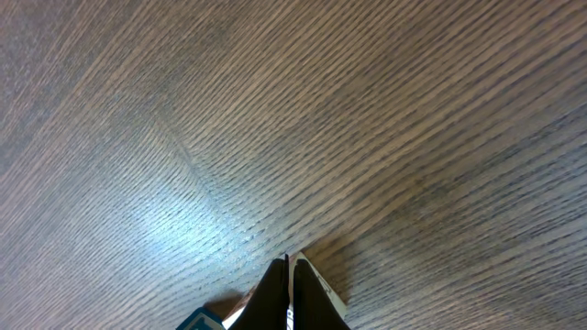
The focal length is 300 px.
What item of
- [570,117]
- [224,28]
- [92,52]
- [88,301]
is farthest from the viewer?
[88,301]

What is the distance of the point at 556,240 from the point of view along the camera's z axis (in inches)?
3.85

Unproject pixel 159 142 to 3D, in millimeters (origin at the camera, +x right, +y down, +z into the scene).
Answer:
(-64, -11, 145)

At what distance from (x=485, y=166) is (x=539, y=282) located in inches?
1.71

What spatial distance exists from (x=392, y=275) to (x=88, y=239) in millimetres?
164

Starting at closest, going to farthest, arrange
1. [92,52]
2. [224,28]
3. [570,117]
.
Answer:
[570,117] < [224,28] < [92,52]

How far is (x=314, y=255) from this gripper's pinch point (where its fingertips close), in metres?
0.032

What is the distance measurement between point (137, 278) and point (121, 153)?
68mm

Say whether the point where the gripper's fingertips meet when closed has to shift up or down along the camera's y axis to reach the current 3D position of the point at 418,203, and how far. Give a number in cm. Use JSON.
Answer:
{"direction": "up", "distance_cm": 2.0}

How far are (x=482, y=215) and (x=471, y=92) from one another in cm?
4.3

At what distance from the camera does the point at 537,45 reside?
9.4 centimetres

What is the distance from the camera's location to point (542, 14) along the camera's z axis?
0.304ft

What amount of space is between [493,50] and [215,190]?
120mm

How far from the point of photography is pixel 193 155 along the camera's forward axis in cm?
13.9

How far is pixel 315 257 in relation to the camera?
12.5cm

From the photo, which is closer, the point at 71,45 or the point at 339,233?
the point at 339,233

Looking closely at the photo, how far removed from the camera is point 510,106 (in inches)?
3.85

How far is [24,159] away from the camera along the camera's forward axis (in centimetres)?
17.9

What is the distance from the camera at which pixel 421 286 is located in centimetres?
11.3

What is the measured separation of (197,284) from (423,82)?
0.444ft

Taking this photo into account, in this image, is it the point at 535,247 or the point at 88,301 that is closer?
the point at 535,247

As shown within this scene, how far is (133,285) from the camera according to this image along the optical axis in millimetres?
161

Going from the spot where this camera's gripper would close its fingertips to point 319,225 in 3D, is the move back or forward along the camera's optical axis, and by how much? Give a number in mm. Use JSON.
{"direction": "forward", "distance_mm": 28}

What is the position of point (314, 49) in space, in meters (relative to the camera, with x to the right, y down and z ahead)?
(0.009, -0.045, 0.116)

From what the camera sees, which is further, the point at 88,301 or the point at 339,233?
the point at 88,301

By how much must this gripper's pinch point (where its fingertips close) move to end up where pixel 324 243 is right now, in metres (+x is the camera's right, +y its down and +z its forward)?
(0.014, -0.002, 0.029)

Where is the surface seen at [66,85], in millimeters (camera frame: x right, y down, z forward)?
(-123, -43, 161)
